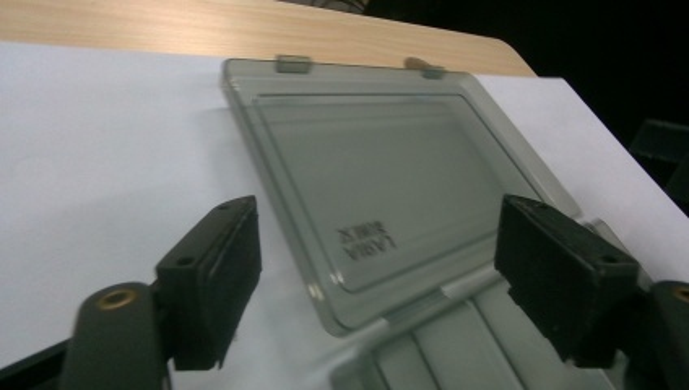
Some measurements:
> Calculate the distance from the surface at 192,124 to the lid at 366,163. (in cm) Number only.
9.9
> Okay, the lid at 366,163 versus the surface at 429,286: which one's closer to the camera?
surface at 429,286
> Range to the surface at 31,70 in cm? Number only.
15.3
